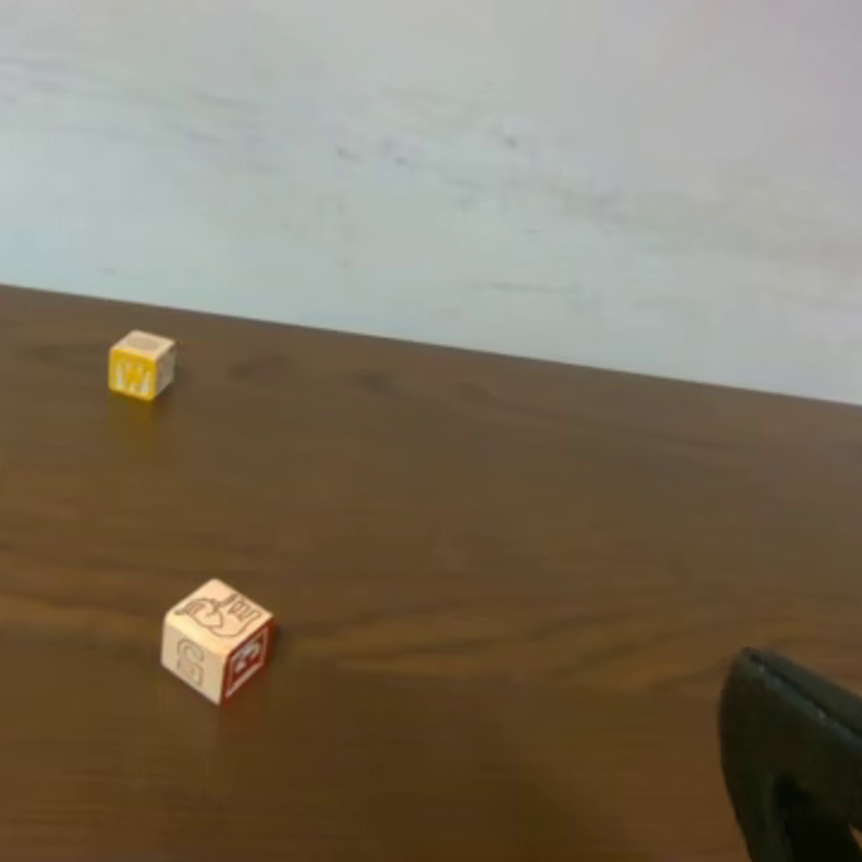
### Please report the distance between the lens and the block near [219, 626]. (Unit: millimetres) Digits only.
292

### Quick check: width of the block near [219, 626]? (Unit: millimetres) Digits only.
41

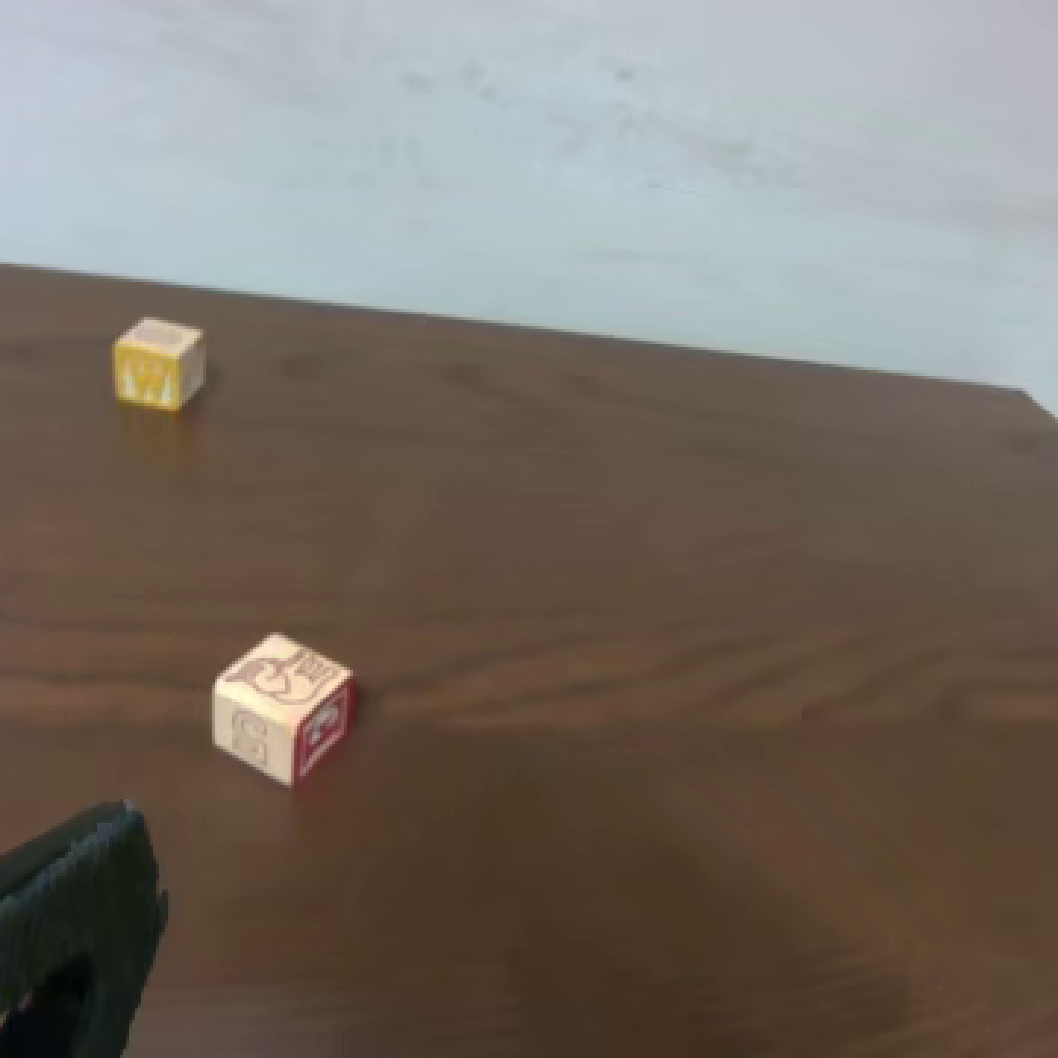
### Please report the distance between the lens and the block near [283, 689]. (Unit: millimetres) Digits only.
288

